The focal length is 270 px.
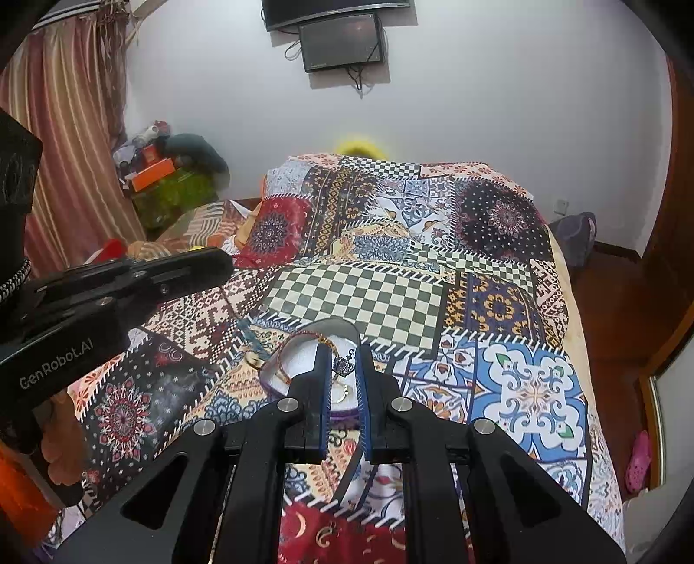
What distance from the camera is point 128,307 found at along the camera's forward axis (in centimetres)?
7.1

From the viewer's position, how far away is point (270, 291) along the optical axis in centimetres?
33.7

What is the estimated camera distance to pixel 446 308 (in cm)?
29.4

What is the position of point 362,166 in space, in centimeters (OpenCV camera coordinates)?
(7.3, -36.1, 74.8)

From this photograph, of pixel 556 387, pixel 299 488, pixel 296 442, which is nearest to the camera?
pixel 296 442

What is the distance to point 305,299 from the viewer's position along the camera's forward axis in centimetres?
32.0

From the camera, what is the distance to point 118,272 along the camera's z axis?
10.4 cm

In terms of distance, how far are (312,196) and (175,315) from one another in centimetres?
43.6

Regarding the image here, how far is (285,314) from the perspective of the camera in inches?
12.29

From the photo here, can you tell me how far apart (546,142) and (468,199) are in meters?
0.984

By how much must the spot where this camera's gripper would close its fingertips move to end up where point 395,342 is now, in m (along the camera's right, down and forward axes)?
(0.058, 0.021, 0.140)

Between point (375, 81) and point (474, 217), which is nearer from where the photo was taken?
point (474, 217)

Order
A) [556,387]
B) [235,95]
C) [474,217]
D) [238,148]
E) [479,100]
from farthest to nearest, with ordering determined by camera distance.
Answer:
[238,148] → [235,95] → [479,100] → [474,217] → [556,387]

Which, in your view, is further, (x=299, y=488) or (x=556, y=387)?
(x=556, y=387)

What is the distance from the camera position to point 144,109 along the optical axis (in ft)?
4.361

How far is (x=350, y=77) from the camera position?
104.5 cm

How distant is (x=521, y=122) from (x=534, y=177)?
0.321 metres

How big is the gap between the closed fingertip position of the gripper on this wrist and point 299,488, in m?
0.119

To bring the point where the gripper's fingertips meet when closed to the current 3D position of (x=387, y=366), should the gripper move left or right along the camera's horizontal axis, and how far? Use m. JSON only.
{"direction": "right", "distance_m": 0.047}

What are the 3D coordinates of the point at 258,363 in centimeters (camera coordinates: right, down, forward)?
(-8.0, 7.7, 25.4)

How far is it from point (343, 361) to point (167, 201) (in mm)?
1595

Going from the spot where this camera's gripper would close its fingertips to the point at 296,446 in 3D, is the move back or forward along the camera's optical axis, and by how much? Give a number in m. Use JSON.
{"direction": "back", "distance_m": 0.063}

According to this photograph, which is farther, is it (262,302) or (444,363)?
(262,302)

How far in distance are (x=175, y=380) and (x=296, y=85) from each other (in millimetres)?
1481

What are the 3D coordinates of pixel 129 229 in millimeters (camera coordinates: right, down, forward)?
(-1461, -404, 1423)

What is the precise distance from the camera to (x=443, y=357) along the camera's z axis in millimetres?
247

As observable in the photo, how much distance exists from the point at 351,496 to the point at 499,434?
0.150m
